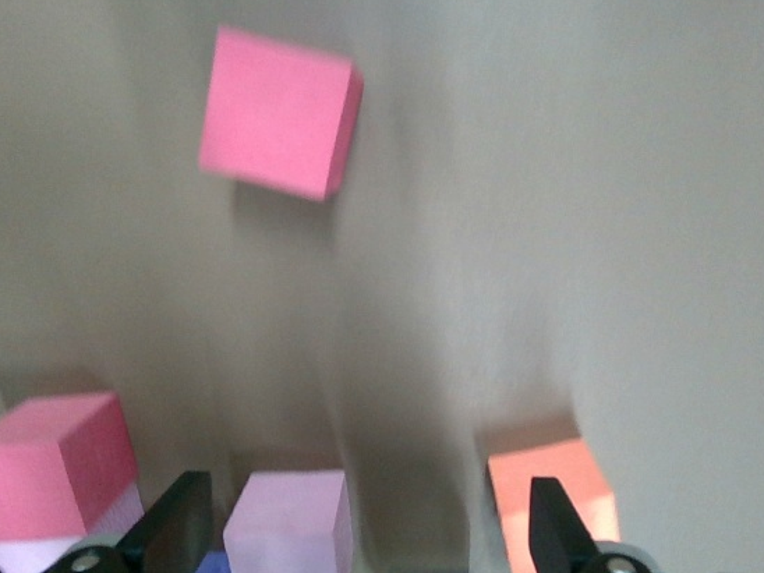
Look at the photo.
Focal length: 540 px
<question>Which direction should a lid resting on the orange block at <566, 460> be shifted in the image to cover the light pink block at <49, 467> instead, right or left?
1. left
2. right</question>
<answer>1</answer>
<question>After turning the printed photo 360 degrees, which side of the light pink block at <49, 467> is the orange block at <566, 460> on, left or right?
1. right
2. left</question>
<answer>1</answer>
